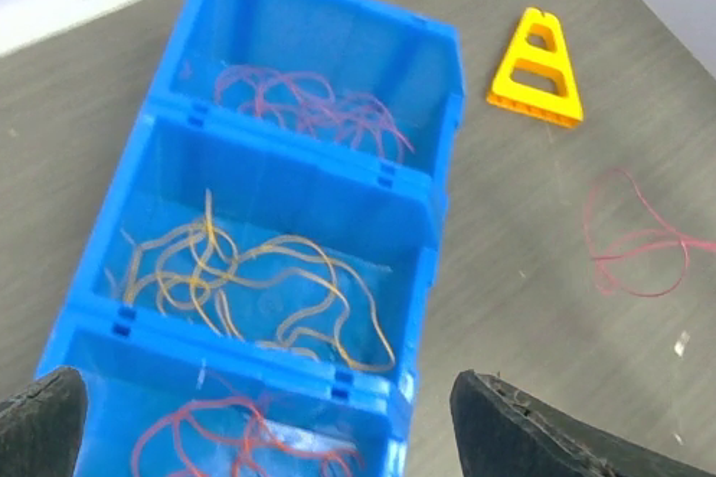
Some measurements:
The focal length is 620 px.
**fingertips to the blue plastic bin at pixel column 265, row 19, forward component along the gripper's pointing direction only?**
Approx. 42.9 centimetres.

**What side-to-side motion aligns the claw with the blue plastic bin at pixel column 265, row 19?**
Left: 1.5 centimetres.

